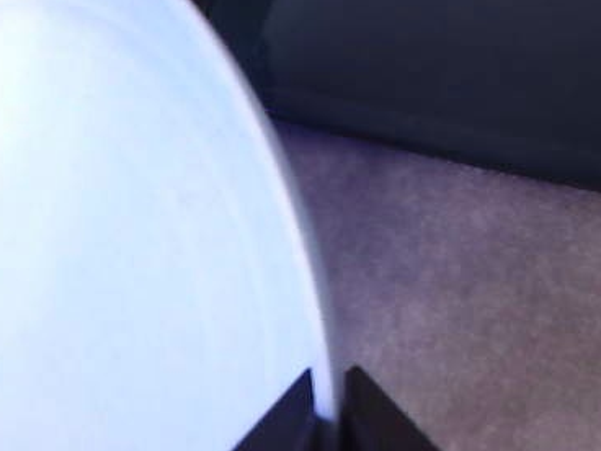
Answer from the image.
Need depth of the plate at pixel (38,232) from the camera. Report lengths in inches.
The camera is 6.7 inches from the plate at pixel (38,232).
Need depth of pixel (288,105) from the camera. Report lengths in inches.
The camera is 12.1 inches from pixel (288,105).
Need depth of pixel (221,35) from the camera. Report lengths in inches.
The camera is 13.2 inches from pixel (221,35).
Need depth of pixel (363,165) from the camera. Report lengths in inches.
The camera is 11.4 inches from pixel (363,165).
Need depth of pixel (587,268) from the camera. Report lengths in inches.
The camera is 9.6 inches from pixel (587,268).
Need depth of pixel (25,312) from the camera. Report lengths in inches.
The camera is 6.9 inches from pixel (25,312).
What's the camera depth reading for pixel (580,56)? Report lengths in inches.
Depth: 10.2 inches.
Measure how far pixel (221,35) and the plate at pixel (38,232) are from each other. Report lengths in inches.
Around 7.4 inches.
